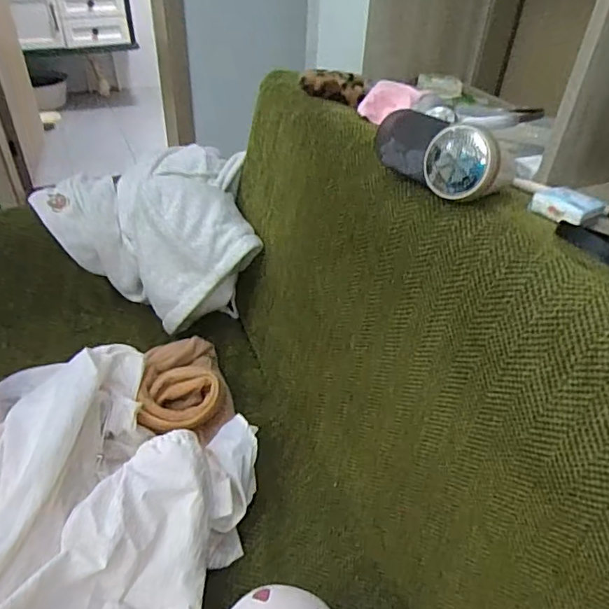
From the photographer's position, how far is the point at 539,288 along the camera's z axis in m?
0.439

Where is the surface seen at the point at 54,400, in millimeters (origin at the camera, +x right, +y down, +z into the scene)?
(-335, 128, 691)

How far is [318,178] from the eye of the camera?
0.723 meters

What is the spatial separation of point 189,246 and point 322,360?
29.2 cm

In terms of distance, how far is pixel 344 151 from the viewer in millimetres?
670

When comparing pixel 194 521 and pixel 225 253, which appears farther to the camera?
pixel 225 253

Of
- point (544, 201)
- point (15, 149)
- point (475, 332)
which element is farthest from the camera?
point (15, 149)

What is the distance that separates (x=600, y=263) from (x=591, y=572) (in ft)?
0.823

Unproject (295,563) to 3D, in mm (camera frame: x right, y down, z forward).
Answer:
(-13, 344, 684)

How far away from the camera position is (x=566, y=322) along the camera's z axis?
0.415m

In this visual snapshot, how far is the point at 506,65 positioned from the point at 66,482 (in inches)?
40.60

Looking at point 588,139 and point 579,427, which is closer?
point 579,427

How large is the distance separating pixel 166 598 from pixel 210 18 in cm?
186.7

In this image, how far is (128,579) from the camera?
571 mm

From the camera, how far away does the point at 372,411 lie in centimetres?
65.7

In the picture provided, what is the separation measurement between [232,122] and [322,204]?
146.8 centimetres

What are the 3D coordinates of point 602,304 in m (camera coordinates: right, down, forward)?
(0.236, 0.000, 0.408)

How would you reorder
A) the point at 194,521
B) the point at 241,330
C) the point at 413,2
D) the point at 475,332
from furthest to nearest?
the point at 241,330 > the point at 413,2 > the point at 194,521 > the point at 475,332

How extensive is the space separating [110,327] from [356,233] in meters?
0.630

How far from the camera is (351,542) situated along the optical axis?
68.5 cm

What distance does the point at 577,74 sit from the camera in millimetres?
543

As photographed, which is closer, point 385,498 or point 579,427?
point 579,427

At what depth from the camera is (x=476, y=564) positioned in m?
0.518
